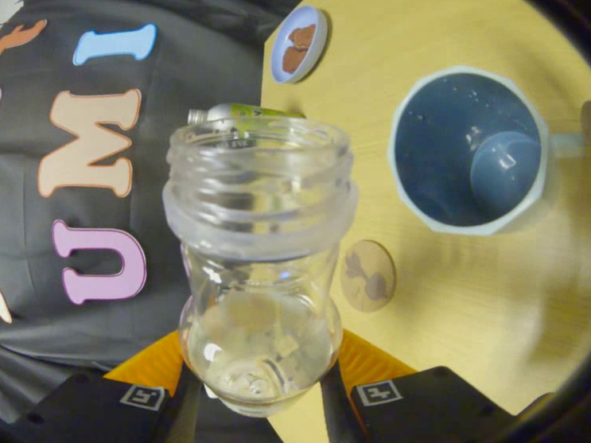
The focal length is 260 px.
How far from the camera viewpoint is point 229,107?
32.5cm

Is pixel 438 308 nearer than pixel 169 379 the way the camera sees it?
No

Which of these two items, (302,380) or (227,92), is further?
(227,92)

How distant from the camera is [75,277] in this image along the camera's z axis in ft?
1.824

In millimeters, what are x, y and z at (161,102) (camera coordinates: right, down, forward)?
(-358, -381, 583)

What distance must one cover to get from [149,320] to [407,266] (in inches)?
30.38

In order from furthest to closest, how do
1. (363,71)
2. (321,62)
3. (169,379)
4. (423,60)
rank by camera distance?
(321,62) > (363,71) > (423,60) > (169,379)

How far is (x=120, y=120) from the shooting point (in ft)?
1.795

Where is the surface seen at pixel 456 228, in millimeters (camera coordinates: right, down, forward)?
(69, 3, 96)

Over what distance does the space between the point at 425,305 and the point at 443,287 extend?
29 millimetres

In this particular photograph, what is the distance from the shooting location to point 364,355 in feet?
0.342

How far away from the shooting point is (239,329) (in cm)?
8.7

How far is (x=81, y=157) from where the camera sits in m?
0.520

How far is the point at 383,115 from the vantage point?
0.845ft

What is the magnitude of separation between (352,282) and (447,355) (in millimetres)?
159

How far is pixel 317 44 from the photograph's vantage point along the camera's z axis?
1.068ft

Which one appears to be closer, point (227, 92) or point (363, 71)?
point (363, 71)

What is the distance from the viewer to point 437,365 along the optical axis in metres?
0.174

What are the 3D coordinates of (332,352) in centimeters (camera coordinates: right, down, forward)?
(1.8, 6.5, 10.0)

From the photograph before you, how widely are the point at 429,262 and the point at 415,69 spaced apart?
21.6cm

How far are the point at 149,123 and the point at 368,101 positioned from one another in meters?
0.587

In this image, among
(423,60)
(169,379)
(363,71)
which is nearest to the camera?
(169,379)

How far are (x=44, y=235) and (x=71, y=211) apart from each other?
0.141 m
